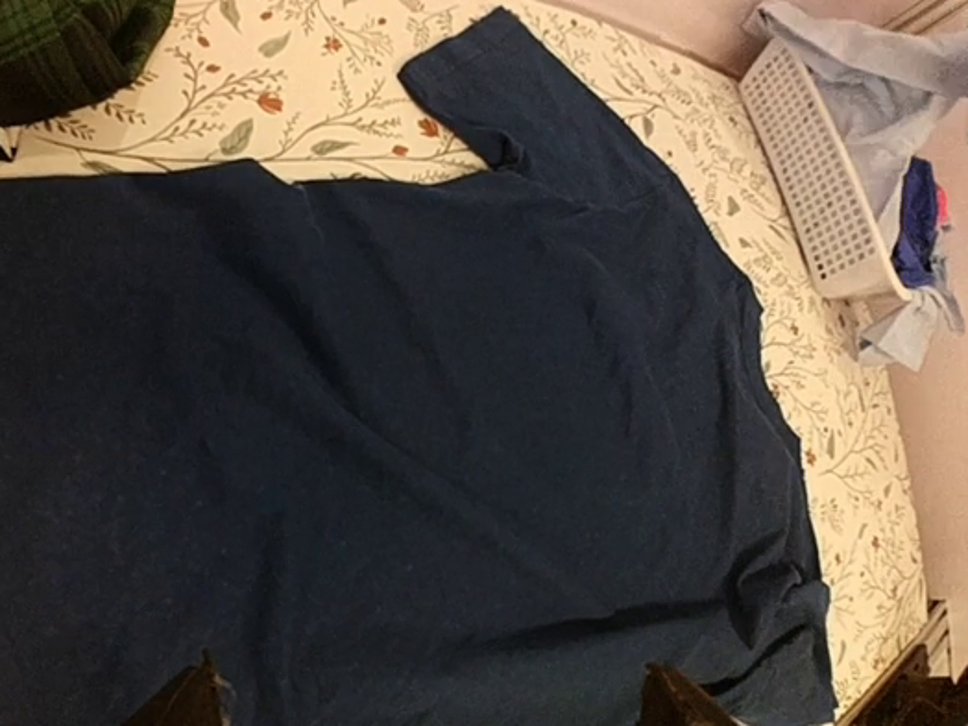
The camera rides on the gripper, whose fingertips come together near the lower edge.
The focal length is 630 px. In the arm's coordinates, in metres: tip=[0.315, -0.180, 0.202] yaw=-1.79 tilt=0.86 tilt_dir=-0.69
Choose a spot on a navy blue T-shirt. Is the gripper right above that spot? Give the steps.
Navy blue T-shirt: at (440, 453)
Where the gripper would land: (227, 614)
Gap right in the picture ≈ 0.106 m
Gap up in the picture ≈ 0.083 m
Picture right, in the arm's axes = (cos(yaw), sin(yaw)) = (cos(-1.79), sin(-1.79)) = (-0.217, -0.976)
Picture up, in the arm's axes = (-sin(yaw), cos(yaw)) = (0.976, -0.217)
Move = gap right × picture right + gap up × picture up = 0.106 × (-0.217, -0.976) + 0.083 × (0.976, -0.217) = (0.058, -0.121) m
New position = tip + move = (0.315, -0.180) + (0.058, -0.121) = (0.373, -0.301) m
Distance to move = √(0.058² + (-0.121)²) = 0.134 m
Lined up (within 0.02 m)? 0.134 ≥ 0.02, so no
